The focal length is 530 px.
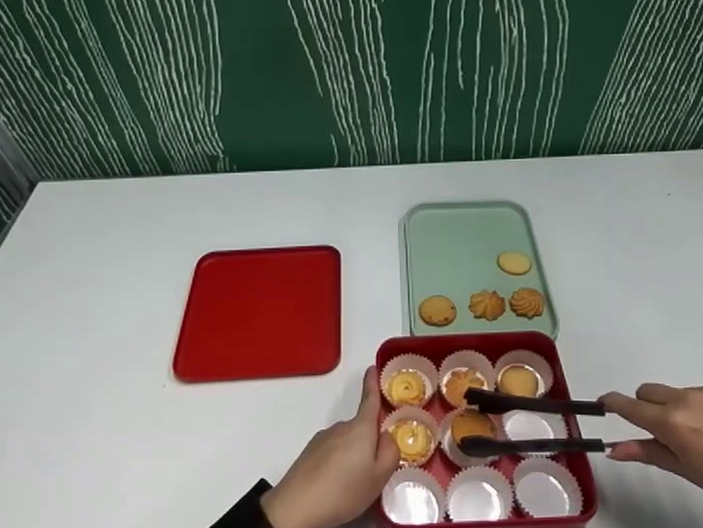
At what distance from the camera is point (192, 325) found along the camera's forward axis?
628mm

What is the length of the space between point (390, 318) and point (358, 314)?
1.51 inches

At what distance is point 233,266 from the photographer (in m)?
0.681

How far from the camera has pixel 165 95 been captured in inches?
29.99

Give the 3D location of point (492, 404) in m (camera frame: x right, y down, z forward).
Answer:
(0.135, 0.134, 0.493)

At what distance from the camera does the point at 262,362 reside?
59.4 cm

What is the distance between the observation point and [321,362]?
59.2cm

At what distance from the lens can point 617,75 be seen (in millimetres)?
712

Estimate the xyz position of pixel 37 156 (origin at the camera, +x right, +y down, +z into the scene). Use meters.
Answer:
(-0.480, -0.165, 0.852)

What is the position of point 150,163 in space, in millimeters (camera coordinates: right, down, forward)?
(-316, -158, 862)

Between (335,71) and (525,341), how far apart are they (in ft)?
1.437

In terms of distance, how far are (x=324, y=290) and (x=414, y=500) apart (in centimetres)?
27.0

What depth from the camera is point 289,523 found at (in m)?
0.384

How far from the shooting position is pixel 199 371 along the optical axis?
1.938 feet

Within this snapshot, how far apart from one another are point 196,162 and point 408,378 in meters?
0.510

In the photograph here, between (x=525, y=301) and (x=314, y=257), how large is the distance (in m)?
0.269

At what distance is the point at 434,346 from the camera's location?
0.543 metres
